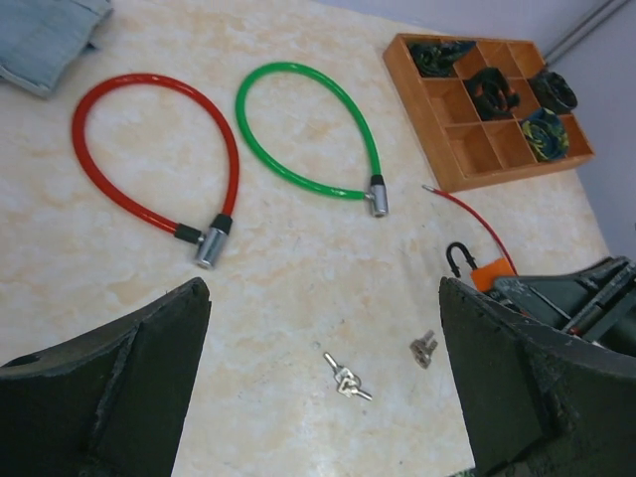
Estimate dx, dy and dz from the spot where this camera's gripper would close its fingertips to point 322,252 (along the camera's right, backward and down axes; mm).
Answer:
(-2, -326, -2)

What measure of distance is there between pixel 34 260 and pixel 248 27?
16.34 inches

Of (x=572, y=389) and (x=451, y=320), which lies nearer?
(x=572, y=389)

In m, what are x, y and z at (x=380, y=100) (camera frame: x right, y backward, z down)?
(0.089, -0.605, -0.216)

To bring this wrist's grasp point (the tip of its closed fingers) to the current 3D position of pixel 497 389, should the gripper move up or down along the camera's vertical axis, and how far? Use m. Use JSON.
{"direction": "down", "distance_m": 0.019}

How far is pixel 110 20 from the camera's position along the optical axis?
0.48m

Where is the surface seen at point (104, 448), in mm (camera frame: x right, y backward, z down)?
(-45, -79, 43)

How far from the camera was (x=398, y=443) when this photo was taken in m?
0.43

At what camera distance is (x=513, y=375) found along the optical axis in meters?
0.09

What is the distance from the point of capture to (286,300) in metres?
0.44

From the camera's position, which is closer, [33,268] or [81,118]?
[33,268]

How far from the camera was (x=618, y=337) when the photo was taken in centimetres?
36.0

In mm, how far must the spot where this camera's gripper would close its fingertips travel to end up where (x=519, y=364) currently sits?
76

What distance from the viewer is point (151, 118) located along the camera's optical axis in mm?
451

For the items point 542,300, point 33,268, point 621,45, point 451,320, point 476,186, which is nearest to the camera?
point 451,320

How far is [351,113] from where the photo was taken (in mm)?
572

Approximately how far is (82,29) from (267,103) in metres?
0.22

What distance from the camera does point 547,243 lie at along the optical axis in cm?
63.8

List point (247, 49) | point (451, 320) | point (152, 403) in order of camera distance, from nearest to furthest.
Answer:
point (152, 403) < point (451, 320) < point (247, 49)

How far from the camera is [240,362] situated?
396 mm

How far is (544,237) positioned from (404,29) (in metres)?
0.44

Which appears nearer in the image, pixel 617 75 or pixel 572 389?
pixel 572 389

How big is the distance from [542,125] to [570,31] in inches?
11.48

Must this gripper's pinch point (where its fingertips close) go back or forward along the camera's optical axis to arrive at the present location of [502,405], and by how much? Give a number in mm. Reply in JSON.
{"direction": "back", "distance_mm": 54}

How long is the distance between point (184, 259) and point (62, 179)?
146 mm

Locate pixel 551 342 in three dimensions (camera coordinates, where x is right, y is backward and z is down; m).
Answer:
(0.051, -0.085, 0.023)

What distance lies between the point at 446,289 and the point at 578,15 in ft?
2.91
